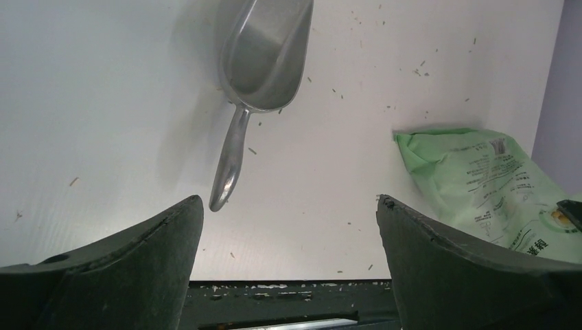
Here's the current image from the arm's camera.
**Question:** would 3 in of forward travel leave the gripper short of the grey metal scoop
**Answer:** Yep.

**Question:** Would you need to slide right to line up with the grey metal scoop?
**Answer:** Nope.

